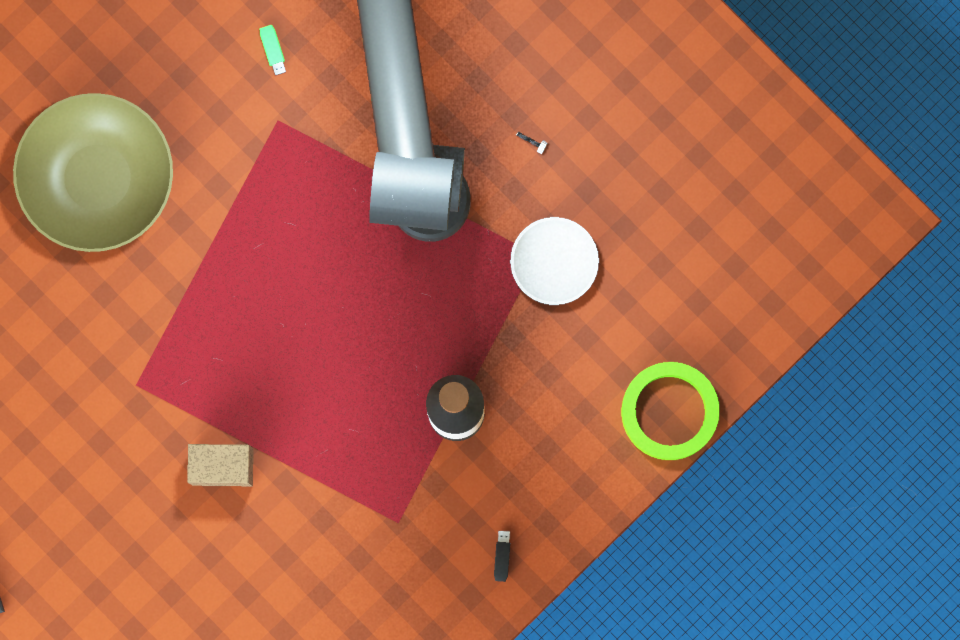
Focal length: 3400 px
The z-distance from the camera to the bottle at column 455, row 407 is 11 ft.
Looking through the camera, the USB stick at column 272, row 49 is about 12 ft away.
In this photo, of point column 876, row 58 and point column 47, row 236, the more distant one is point column 876, row 58.
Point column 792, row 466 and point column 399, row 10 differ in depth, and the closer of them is point column 399, row 10.
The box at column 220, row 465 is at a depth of 12 ft.
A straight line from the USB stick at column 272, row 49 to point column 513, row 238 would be 1 ft long.
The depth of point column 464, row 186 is 12 ft.
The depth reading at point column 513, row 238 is 12 ft.
